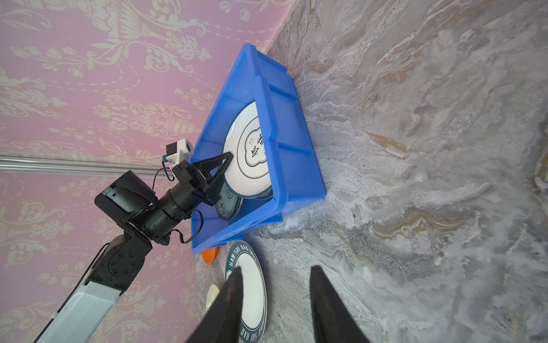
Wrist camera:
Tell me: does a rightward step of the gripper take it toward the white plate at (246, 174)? No
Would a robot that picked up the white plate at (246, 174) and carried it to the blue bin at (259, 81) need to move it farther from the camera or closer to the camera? Closer
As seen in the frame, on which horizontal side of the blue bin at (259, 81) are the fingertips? Right
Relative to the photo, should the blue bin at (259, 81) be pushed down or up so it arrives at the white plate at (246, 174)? Down
